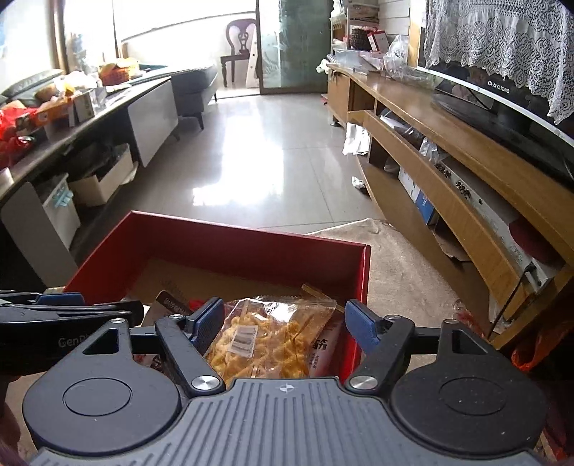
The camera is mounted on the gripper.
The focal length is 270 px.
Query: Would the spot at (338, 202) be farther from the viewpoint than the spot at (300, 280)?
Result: Yes.
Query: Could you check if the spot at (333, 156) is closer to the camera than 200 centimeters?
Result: Yes.
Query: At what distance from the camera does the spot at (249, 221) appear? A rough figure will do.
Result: 80 centimeters or so.
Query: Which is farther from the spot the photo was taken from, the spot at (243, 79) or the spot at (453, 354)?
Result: Farther: the spot at (243, 79)
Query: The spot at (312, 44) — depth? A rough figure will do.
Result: I'd say 197 centimeters.
